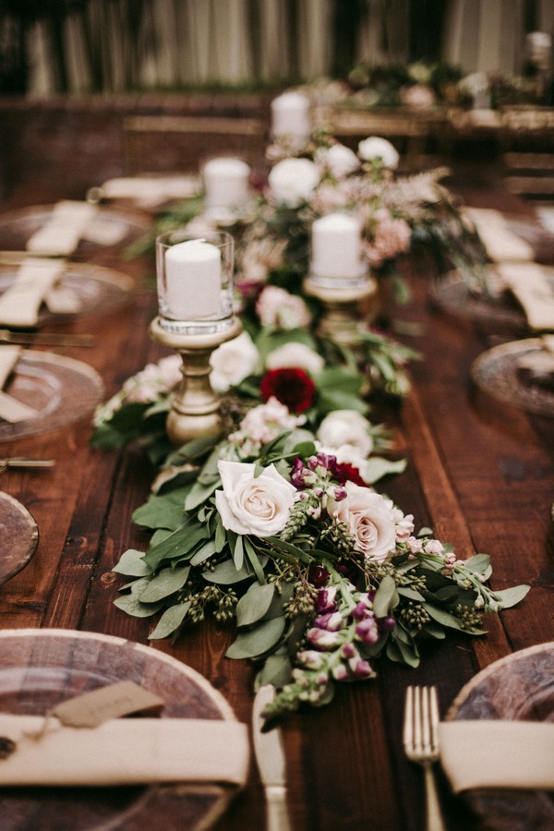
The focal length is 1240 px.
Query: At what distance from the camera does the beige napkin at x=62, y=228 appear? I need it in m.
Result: 2.295 m
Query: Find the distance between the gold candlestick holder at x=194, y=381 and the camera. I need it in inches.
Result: 59.0 in
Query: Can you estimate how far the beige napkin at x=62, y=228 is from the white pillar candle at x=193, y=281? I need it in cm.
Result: 90.9 cm
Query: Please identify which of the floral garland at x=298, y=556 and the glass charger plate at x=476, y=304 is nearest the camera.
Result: the floral garland
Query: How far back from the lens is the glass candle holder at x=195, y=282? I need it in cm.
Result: 145.7 cm
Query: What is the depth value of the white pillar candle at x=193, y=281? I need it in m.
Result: 1.457 m
